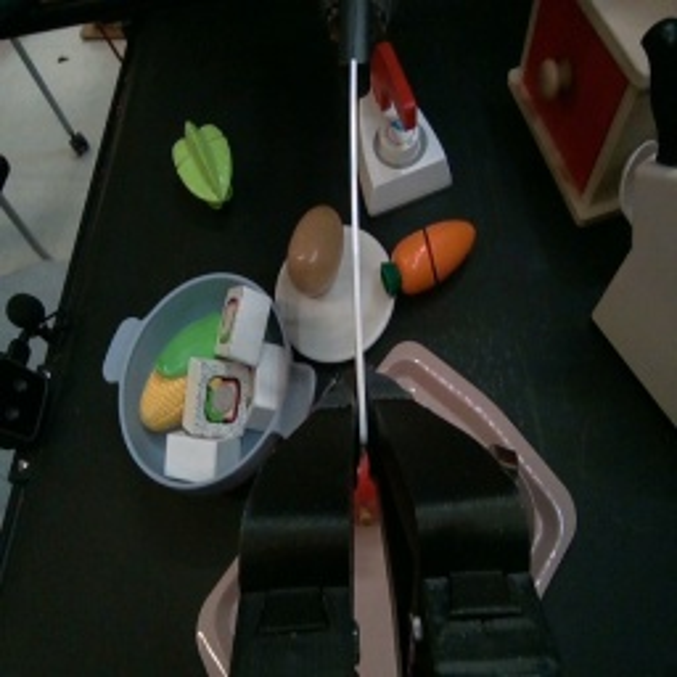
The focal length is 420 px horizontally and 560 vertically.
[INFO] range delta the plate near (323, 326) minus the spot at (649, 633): 0.102m.
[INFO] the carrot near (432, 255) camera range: 0.319m.
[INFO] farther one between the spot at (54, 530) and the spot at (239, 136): The spot at (239, 136).
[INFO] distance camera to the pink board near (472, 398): 0.291m.
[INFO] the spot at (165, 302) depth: 0.305m.
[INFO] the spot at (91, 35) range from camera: 1.665m.
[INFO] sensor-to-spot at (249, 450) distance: 0.282m.
